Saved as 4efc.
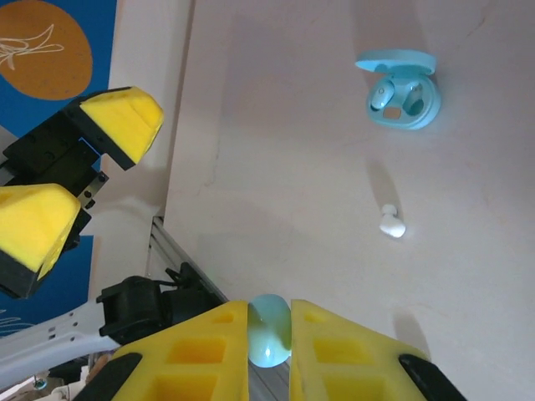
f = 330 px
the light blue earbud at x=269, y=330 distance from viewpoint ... 85 mm
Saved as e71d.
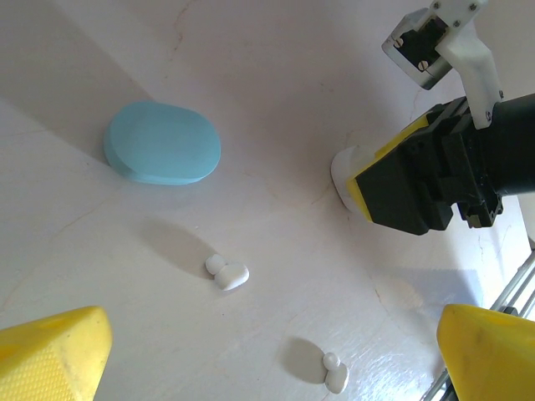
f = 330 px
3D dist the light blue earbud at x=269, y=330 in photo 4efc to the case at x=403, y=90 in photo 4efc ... 225 mm
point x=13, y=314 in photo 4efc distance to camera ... 665 mm
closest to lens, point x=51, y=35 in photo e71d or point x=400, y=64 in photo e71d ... point x=51, y=35 in photo e71d
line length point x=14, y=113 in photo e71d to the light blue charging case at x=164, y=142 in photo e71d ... 68 mm
